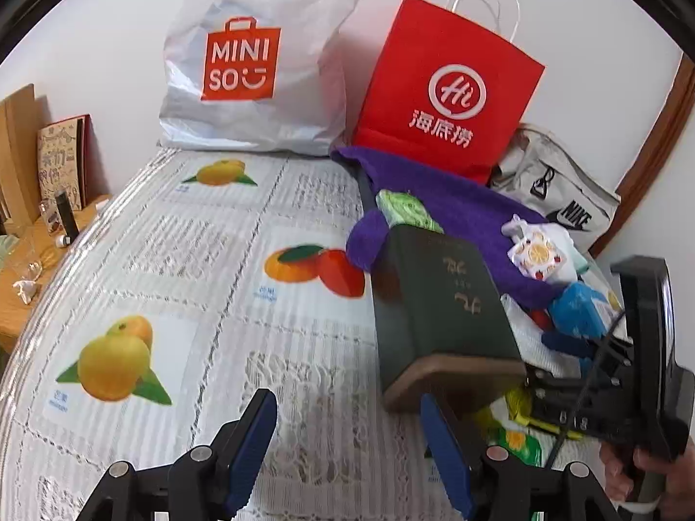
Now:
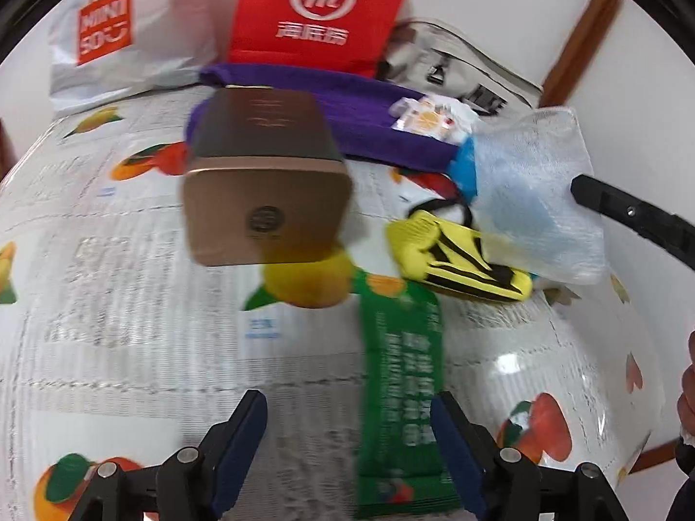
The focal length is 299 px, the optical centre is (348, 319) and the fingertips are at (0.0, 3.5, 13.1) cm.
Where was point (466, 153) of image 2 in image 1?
[568, 300]
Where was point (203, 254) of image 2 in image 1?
[395, 405]
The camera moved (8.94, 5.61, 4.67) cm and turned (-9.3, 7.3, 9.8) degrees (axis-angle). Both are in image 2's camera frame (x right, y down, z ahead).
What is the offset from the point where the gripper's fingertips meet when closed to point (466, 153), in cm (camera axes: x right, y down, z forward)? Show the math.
Same point in image 1: (568, 300)
Lens distortion: too large to triangulate
Estimated depth ~ 24.8 cm
Right of the camera ~ 11.8 cm
Down from the camera ~ -16.5 cm
From the fingertips = (right, down, depth) - fingertips = (11.8, -16.5, 24.8) - (0.0, 3.5, 13.1) = (11.8, -20.0, 11.7) cm
Between the fingers? no
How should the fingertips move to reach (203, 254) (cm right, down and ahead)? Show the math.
Same point in image 1: (395, 405)
Lens distortion: too large to triangulate
Estimated depth ~ 14.0 cm
Right of the camera ~ -7.6 cm
Down from the camera ~ -3.4 cm
From the fingertips = (right, down, depth) - fingertips = (-7.6, -3.4, 14.0) - (0.0, 3.5, 13.1) = (-7.6, -6.9, 0.9) cm
Between the fingers? no
